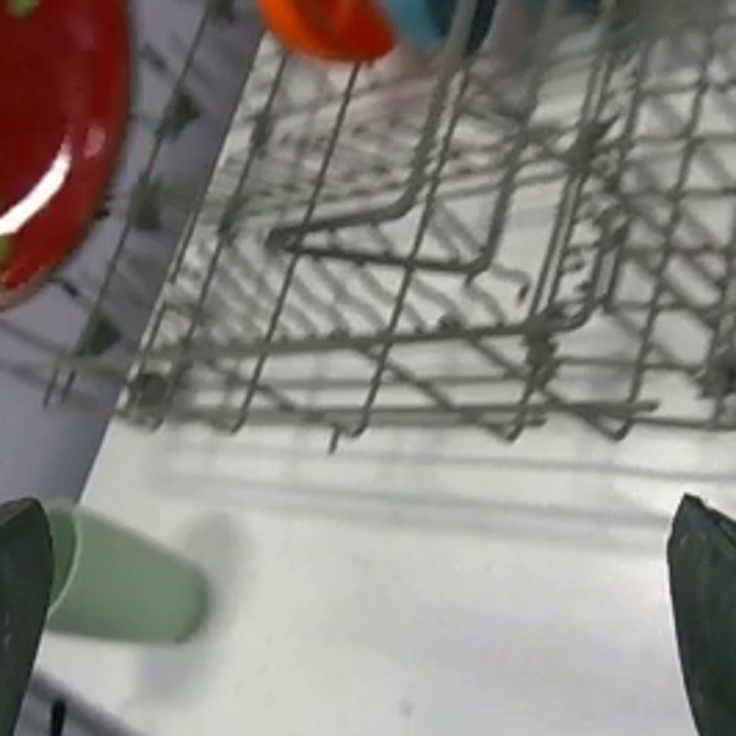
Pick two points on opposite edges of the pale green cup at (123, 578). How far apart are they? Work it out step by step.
Physical size ~ 6.7 cm
Edge pixels: (118, 640), (127, 530)
Size in pixels = sqrt((127 - 118)**2 + (640 - 530)**2) = 110 px
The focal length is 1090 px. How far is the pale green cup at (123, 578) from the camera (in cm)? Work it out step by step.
Distance from the camera = focal length * physical size / size in pixels = 1090 * 6.7 / 110 = 66.4 cm
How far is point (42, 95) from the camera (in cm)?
28.6
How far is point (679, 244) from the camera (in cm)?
52.5
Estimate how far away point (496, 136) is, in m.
0.660
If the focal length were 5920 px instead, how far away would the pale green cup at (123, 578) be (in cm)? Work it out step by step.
Distance from the camera = focal length * physical size / size in pixels = 5920 * 6.7 / 110 = 360.6 cm
